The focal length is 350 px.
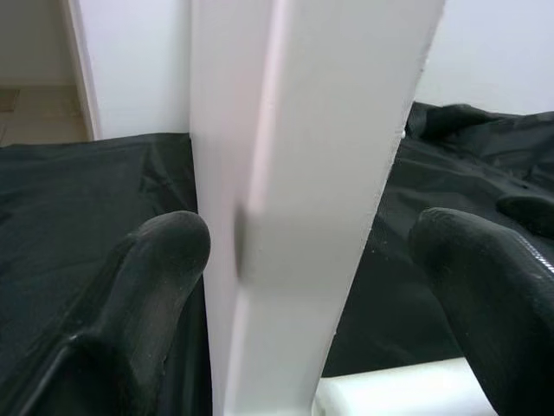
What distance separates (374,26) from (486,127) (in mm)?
671

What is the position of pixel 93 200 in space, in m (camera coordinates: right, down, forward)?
(-0.188, -0.005, 0.349)

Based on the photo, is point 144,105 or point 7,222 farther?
point 144,105

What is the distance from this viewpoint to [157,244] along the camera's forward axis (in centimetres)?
7.5

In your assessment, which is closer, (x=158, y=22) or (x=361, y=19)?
(x=361, y=19)

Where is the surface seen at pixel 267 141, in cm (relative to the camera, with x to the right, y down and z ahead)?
(-0.3, -1.7, 9.1)

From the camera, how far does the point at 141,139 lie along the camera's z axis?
512 mm

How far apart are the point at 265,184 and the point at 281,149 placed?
11mm

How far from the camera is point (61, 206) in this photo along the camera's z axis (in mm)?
343

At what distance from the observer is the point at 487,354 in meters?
0.069

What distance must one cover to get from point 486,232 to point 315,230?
4.5 cm

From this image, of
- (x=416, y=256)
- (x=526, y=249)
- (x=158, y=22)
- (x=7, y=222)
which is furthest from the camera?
(x=158, y=22)

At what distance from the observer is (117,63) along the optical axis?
50.9 cm

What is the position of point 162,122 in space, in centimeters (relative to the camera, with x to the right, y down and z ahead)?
(-19.2, -13.4, 56.7)

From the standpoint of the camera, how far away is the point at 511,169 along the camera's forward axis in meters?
0.569

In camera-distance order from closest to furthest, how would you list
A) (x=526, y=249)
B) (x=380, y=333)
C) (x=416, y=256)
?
(x=526, y=249), (x=416, y=256), (x=380, y=333)

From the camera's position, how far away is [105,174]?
1.303 ft

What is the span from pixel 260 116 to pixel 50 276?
0.267 metres

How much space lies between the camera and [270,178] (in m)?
0.096

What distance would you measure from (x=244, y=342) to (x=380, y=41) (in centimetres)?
10.4

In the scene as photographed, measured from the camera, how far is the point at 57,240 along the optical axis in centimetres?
30.8

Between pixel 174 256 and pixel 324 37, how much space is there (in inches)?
2.37
